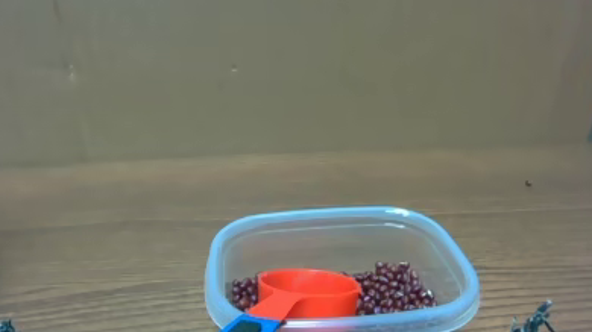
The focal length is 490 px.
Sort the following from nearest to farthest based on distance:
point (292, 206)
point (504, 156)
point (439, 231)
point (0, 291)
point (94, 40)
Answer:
point (439, 231), point (0, 291), point (292, 206), point (94, 40), point (504, 156)

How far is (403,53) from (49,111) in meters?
0.431

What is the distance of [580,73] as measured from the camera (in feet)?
2.084

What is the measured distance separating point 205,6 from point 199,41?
0.040 meters

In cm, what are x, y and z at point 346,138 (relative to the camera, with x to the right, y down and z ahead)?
(6.4, -3.5, 63.8)

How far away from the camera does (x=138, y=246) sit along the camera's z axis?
0.441 metres

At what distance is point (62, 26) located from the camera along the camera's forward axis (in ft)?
1.770

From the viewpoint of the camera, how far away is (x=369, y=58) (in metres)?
0.596

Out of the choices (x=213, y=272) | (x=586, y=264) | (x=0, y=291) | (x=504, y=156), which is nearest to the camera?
(x=213, y=272)

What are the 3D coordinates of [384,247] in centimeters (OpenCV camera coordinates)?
(6.4, 6.0, 36.3)

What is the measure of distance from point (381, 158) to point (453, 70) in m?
0.137

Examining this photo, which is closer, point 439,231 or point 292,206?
point 439,231

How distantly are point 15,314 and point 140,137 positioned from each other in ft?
0.952

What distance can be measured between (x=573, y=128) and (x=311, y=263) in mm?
481

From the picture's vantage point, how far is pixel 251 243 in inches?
13.57

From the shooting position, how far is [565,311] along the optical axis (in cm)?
37.4

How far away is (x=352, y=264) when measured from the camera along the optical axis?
0.366 meters

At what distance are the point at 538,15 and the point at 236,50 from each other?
357 millimetres

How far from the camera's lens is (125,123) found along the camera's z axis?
0.595 meters

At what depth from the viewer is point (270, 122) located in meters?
0.616

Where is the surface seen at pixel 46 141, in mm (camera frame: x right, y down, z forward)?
(-311, -30, 594)

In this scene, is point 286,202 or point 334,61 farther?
point 334,61
